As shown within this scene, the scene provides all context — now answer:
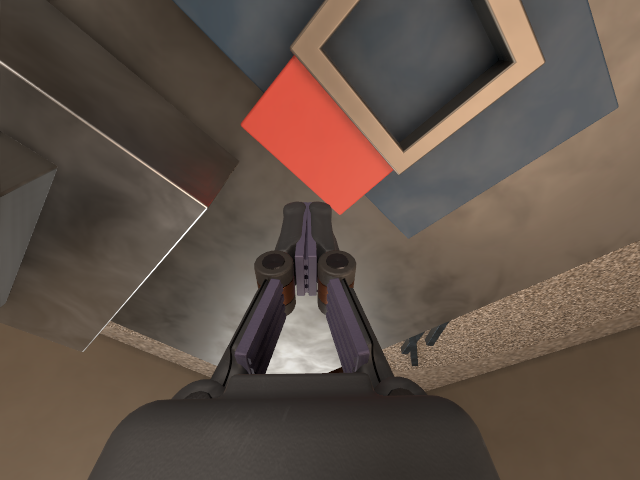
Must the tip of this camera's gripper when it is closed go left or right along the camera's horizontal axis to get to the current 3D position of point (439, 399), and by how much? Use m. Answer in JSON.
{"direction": "right", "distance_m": 0.031}

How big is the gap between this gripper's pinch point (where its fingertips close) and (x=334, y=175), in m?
0.12

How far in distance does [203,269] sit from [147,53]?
24.8 centimetres

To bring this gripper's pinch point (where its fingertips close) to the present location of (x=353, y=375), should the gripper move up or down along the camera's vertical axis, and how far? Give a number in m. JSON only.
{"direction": "down", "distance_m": 0.033}

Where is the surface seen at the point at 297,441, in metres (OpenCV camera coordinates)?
(-0.004, 0.035, 0.046)

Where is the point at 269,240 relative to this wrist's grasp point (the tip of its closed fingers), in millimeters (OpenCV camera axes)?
(-57, 3, 198)

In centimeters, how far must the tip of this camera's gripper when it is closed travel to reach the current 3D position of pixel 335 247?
2.4

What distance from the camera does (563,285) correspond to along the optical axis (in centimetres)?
157.1

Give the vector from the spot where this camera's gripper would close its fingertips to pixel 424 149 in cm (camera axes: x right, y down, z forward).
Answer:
(9.3, -7.3, 8.3)

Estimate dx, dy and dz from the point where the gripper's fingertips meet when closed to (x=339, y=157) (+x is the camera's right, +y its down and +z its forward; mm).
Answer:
(23, -69, 93)

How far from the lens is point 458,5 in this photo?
7.09 inches

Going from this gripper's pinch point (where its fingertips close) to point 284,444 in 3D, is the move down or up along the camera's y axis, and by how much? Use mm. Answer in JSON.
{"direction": "down", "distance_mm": 37}

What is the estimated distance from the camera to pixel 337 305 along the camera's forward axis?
0.09m

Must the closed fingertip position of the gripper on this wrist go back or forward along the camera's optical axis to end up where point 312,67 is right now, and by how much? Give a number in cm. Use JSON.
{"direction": "forward", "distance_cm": 5.0}

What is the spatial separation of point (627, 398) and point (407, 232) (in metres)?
2.46

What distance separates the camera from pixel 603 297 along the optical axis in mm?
1625

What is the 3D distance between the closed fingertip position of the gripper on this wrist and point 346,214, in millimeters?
176

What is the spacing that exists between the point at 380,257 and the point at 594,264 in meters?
1.82

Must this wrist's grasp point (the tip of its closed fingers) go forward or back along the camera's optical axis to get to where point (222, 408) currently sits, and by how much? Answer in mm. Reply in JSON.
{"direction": "back", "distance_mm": 86}

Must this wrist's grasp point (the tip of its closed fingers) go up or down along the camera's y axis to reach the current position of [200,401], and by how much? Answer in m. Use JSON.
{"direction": "down", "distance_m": 0.035}
